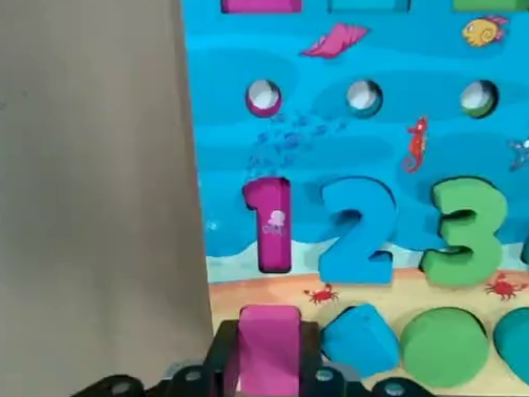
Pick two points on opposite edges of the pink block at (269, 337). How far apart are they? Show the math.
Real size ~ 3.4 cm
Endpoints: (269, 305), (269, 395)
Size in the image = 395 - 305 = 90 px
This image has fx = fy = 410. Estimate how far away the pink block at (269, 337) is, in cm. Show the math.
Distance = focal length * real size / size in the image = 410 * 3.4 / 90 = 15.5 cm
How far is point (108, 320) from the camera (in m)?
0.17
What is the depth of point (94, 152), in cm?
14.6
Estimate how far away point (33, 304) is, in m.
0.17
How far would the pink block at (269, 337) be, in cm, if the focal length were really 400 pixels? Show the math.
Distance = focal length * real size / size in the image = 400 * 3.4 / 90 = 15.1 cm
